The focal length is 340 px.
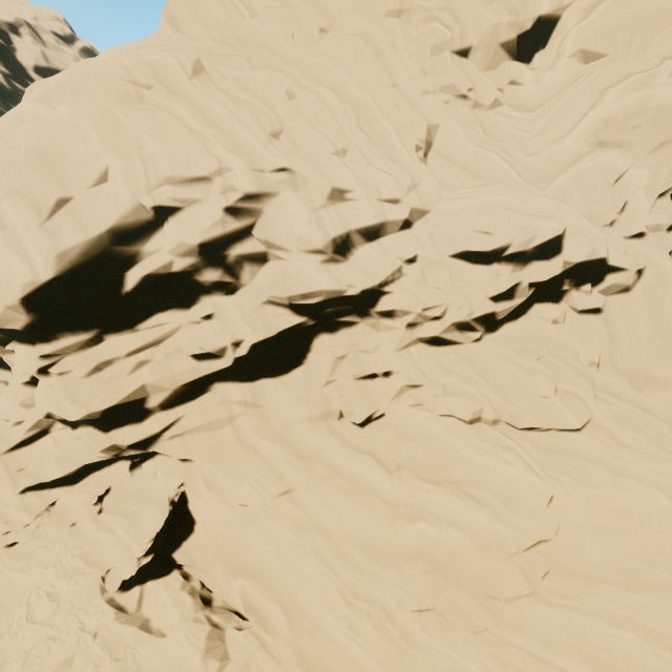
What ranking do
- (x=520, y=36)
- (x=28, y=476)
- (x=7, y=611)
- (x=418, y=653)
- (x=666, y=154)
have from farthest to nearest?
(x=520, y=36) > (x=28, y=476) > (x=666, y=154) > (x=7, y=611) > (x=418, y=653)

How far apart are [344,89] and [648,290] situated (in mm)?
14696

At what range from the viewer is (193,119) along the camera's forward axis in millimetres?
10664

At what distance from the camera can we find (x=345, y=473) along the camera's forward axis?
1314 centimetres

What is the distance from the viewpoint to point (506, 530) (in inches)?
415

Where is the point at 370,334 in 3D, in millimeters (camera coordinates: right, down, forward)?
(1360, -63, 13391)

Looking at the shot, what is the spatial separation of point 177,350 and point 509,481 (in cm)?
1265

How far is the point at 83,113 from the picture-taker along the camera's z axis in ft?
33.3

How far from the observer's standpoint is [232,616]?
12125mm

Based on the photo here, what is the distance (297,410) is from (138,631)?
8.44 meters

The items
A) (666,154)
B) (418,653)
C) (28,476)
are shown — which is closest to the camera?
(418,653)

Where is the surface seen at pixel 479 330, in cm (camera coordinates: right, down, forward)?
(585, -24, 1371)

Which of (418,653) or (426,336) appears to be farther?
(426,336)

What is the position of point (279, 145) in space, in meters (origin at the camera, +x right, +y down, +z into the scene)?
(-1.95, -6.63, 11.69)

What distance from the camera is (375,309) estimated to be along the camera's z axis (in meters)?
12.8

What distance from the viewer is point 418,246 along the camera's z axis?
12945 millimetres

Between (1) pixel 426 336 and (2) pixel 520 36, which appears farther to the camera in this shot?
(2) pixel 520 36

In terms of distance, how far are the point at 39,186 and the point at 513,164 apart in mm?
17670

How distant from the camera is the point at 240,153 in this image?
10445mm

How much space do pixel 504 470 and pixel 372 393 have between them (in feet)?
17.7

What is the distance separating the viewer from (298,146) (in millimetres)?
12008

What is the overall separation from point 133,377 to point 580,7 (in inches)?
973

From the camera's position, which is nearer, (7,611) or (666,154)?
(7,611)
